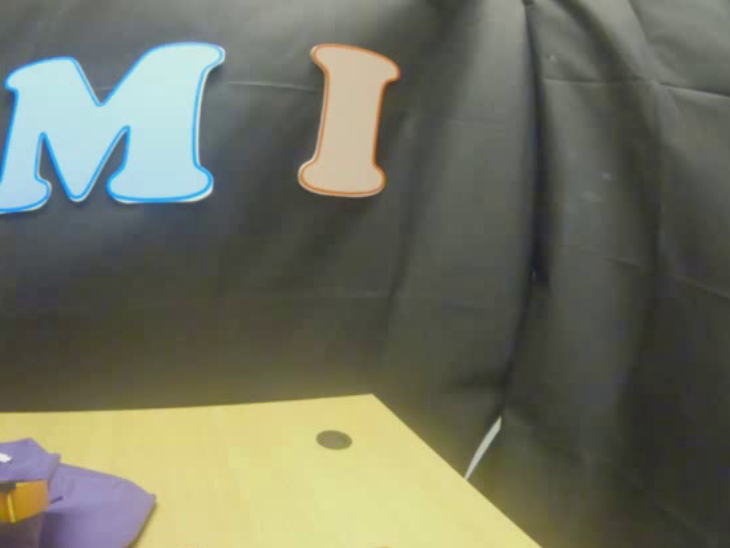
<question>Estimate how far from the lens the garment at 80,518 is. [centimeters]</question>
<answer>28.7</answer>
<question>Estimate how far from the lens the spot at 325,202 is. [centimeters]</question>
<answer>68.3</answer>
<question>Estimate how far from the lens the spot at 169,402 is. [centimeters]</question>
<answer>61.1</answer>
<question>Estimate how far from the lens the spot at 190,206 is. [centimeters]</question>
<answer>58.7</answer>
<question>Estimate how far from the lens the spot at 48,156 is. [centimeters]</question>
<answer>48.6</answer>
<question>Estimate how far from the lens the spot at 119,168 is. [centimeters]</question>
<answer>53.1</answer>
